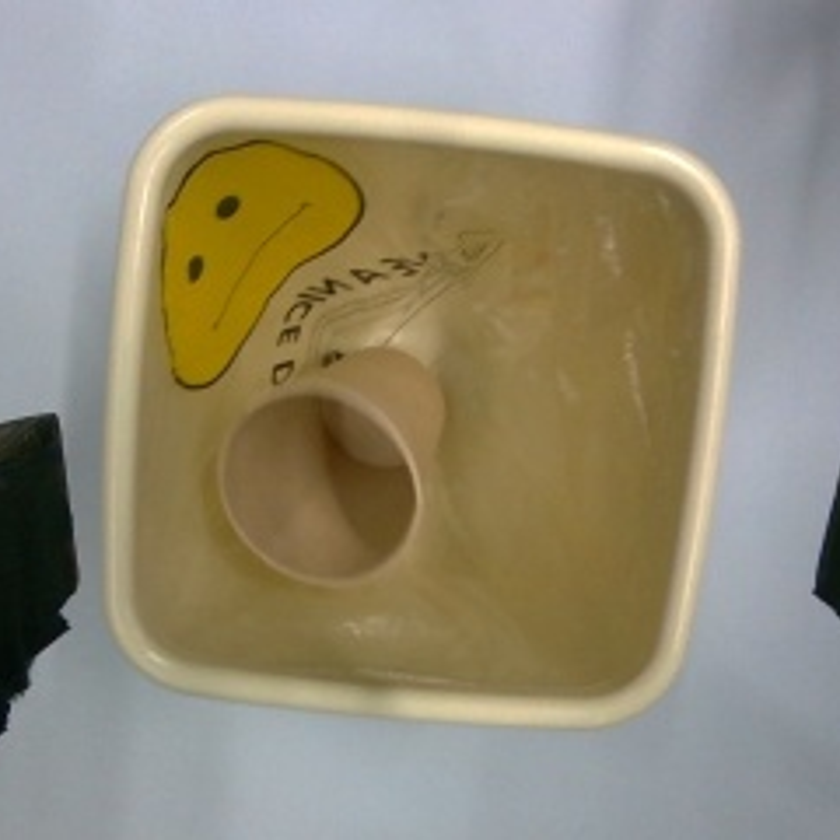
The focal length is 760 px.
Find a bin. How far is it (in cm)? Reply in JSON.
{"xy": [425, 698], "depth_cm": 20.0}
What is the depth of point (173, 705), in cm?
35.3
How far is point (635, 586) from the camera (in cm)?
21.3
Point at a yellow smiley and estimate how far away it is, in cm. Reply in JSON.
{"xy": [246, 246], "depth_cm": 23.8}
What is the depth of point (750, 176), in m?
0.333
